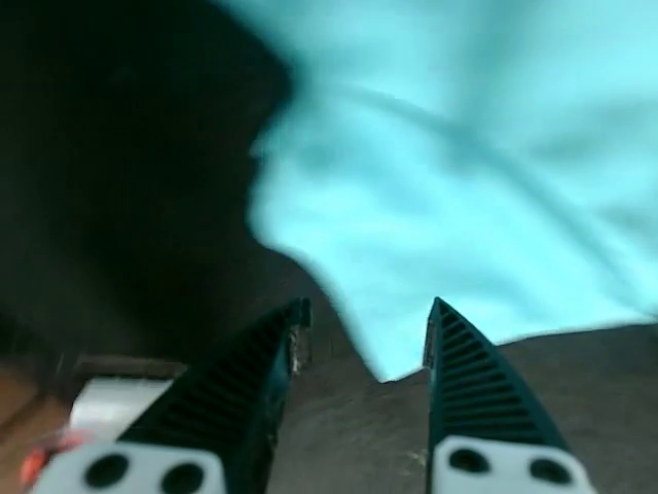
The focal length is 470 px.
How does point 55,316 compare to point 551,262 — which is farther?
point 55,316

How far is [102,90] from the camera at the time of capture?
0.523 ft

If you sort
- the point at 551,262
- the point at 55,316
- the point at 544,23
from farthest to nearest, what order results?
the point at 55,316
the point at 551,262
the point at 544,23

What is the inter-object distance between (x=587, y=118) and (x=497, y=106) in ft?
0.087

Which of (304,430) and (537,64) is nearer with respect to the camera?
(537,64)

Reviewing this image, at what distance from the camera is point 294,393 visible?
24.4 cm

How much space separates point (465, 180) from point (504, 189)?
0.043 ft

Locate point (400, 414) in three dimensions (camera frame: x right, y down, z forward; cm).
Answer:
(3.9, 9.0, 24.0)

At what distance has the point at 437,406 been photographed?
9.0cm

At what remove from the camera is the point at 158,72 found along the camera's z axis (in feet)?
0.501

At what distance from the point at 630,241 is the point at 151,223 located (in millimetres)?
178

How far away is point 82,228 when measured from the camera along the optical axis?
198mm

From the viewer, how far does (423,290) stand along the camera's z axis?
18.8 cm

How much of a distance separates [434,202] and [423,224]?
0.010 meters

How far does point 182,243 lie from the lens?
195 millimetres

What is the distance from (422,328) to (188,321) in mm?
109

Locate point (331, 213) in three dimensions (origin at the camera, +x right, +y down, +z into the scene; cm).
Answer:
(0.3, -0.9, 17.3)

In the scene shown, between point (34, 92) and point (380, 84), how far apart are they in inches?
4.74

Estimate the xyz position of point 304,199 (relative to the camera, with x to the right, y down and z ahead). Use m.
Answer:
(-0.007, -0.015, 0.171)

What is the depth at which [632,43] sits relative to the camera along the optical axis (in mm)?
126

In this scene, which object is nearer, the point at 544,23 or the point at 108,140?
the point at 544,23

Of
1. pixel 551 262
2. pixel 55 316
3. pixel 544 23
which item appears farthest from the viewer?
pixel 55 316

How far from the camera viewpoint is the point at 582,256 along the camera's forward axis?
16.8 cm
